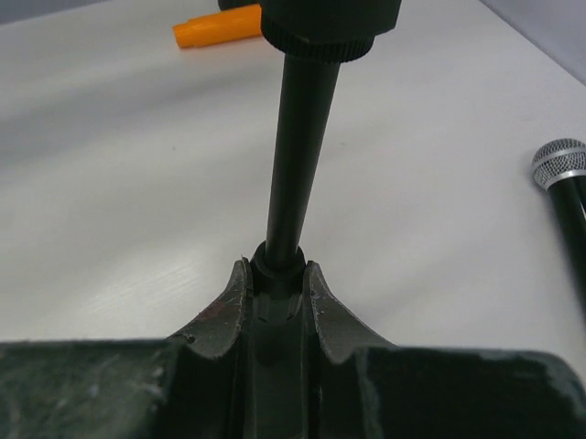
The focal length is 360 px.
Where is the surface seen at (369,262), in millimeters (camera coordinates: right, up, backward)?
(68, -36, -317)

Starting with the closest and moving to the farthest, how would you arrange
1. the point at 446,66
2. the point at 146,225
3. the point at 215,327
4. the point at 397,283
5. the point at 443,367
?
the point at 443,367, the point at 215,327, the point at 397,283, the point at 146,225, the point at 446,66

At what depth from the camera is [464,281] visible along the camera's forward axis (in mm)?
311

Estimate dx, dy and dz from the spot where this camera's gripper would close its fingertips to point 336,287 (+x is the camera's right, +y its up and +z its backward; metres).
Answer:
(0.041, -0.035, -0.157)

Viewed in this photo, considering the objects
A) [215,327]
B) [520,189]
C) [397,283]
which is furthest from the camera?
[520,189]

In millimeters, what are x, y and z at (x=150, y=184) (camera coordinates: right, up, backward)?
(-140, 38, -352)

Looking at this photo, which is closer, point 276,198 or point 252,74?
point 276,198

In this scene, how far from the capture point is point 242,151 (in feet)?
1.227

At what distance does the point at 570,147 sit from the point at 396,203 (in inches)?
6.42

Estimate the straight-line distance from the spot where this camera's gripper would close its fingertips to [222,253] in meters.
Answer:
0.180

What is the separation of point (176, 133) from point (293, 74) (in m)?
0.344

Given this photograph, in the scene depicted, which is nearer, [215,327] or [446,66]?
[215,327]

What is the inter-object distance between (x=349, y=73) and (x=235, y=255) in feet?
0.881

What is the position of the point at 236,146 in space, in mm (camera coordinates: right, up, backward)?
(-59, 80, -376)

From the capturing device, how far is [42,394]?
31 millimetres

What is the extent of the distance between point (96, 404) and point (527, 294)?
35.5 centimetres

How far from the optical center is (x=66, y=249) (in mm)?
317

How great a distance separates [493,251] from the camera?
0.325 metres

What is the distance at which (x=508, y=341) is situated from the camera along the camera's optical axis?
0.942 ft

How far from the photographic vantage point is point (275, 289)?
128 mm

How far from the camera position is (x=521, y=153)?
15.03 inches

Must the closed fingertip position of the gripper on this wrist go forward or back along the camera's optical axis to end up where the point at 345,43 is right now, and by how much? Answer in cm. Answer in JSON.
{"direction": "back", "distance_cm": 8.8}

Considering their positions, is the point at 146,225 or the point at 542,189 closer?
the point at 146,225

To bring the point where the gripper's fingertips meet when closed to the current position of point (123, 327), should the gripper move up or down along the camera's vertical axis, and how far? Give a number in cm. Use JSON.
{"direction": "down", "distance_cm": 6.4}

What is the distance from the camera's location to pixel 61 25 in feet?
1.531

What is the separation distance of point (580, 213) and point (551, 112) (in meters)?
0.165

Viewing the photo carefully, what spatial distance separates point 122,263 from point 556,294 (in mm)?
378
